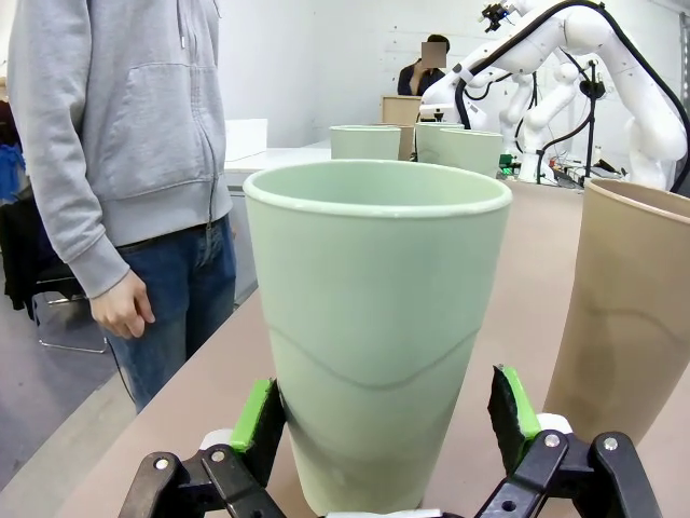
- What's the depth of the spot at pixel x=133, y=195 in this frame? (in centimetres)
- 51.4 cm
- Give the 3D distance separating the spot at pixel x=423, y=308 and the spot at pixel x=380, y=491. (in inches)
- 3.5 in
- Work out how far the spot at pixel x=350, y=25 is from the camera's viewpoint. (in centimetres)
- 328.7 cm
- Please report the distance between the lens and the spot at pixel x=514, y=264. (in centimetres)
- 47.7 cm
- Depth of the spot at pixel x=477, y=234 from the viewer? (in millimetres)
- 90 mm
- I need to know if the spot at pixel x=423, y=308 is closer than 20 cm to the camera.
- yes
